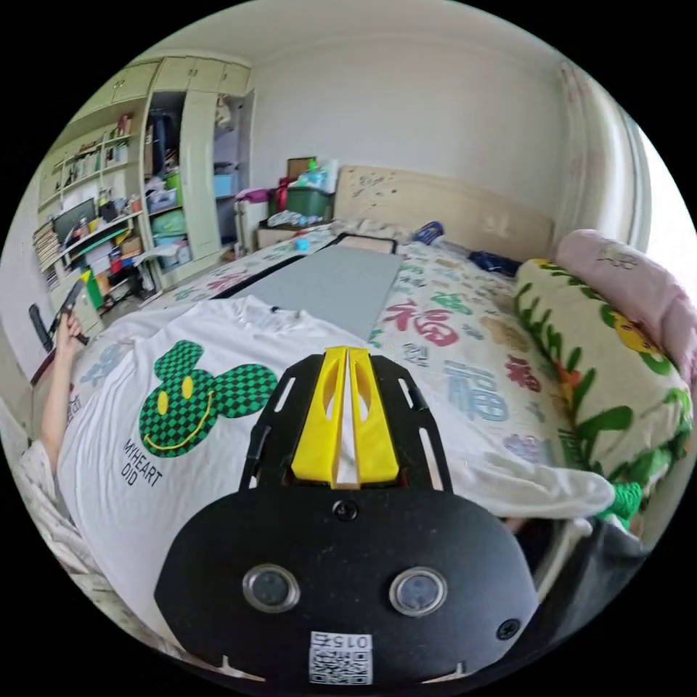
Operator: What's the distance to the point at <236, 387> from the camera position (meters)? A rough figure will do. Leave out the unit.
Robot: 0.49
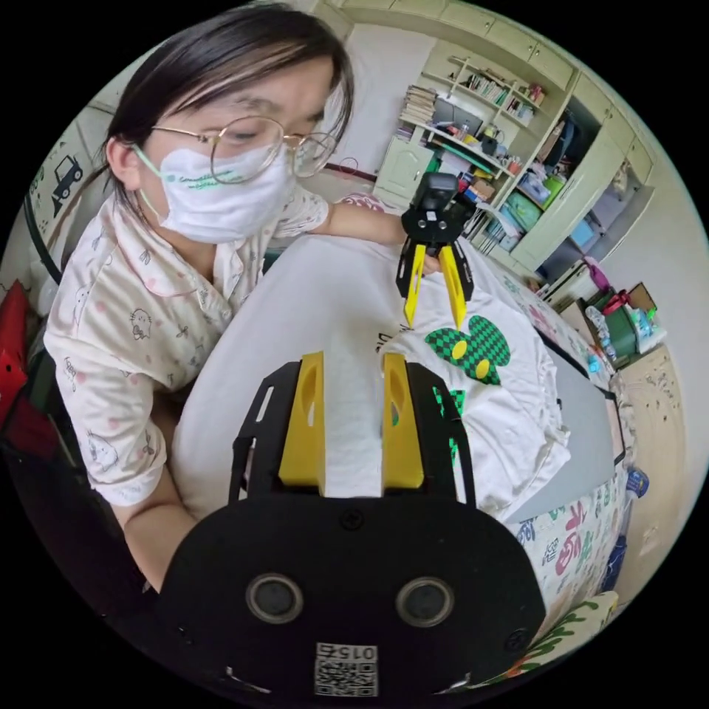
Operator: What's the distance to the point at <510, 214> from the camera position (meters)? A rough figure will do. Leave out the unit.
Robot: 2.19
